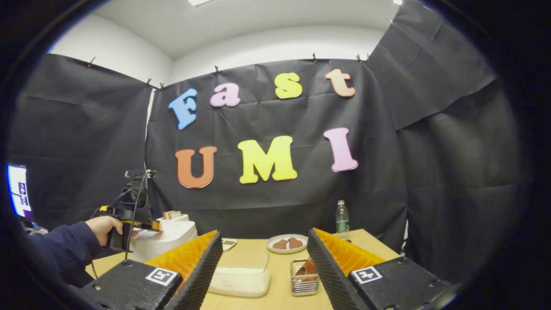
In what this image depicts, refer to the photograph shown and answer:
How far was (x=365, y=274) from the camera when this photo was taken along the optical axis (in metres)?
0.060

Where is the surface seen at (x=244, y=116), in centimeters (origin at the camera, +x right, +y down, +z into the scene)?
(-21.3, -31.2, 116.7)

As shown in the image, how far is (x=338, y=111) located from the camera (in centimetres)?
112.8

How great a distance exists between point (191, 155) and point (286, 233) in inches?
33.63

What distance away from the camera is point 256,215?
0.958 m

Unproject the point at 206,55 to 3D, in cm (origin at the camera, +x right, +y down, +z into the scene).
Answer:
(-90.9, -158.2, 184.2)

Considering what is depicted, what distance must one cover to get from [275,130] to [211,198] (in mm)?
655

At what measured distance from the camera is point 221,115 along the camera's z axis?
118.1 cm

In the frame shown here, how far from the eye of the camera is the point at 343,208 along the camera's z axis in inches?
27.83

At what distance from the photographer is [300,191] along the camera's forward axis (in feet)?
3.234

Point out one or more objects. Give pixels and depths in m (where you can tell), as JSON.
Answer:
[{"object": "plate", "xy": [285, 243], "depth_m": 0.730}, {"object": "bottle", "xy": [342, 217], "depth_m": 0.690}, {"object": "wire chopstick holder", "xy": [304, 283]}, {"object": "clear lidded rice box", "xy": [241, 280]}]

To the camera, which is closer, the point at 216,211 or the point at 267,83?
the point at 216,211

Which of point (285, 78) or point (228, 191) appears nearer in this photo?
point (228, 191)

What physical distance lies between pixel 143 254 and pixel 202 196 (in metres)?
0.706

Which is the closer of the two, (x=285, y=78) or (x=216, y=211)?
(x=216, y=211)

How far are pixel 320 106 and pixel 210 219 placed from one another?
114.3cm

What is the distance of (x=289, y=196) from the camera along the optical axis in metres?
0.985

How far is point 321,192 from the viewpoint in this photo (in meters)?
0.971
